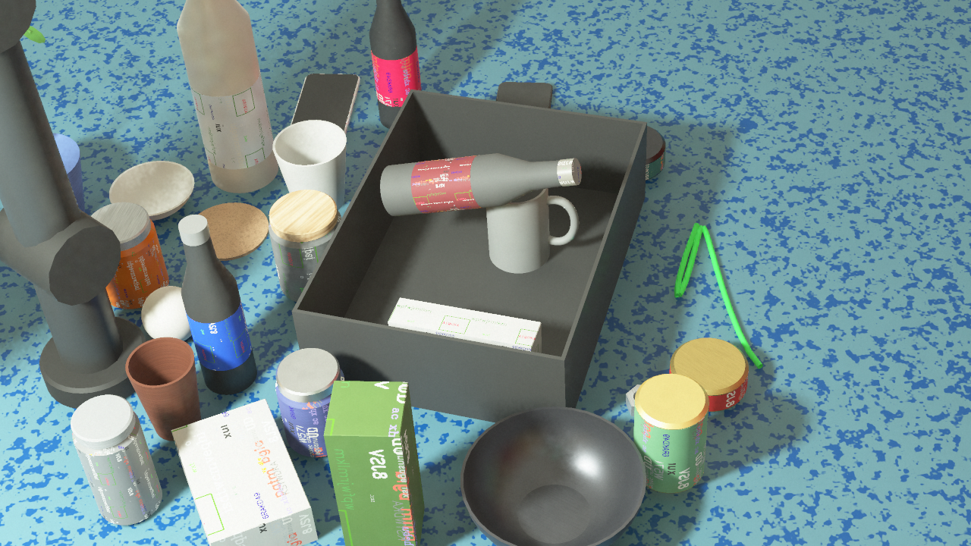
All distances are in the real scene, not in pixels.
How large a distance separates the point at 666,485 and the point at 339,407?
36.2 cm

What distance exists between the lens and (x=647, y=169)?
1.896m

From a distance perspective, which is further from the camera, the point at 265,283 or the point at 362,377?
the point at 265,283

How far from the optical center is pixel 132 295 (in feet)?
5.813

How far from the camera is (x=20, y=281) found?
184.0 centimetres

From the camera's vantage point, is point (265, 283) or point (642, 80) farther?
point (642, 80)

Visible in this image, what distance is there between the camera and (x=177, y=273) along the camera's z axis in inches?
72.28

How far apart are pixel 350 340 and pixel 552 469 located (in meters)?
0.255

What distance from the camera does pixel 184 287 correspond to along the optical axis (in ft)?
5.236

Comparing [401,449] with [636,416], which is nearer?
[401,449]

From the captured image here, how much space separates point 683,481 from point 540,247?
371 millimetres

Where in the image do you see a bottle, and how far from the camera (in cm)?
[469, 182], 168.6 cm

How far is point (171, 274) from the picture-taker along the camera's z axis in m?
1.835

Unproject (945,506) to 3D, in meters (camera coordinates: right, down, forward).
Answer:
(0.466, 0.237, 1.527)

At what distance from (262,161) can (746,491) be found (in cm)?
75.8

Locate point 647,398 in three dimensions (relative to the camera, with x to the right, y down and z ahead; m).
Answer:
(0.162, 0.126, 1.507)

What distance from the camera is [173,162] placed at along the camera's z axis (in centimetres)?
194.4

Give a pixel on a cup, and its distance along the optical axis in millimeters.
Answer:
(313,150), 1908 millimeters

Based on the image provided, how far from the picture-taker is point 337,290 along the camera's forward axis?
172.3 cm
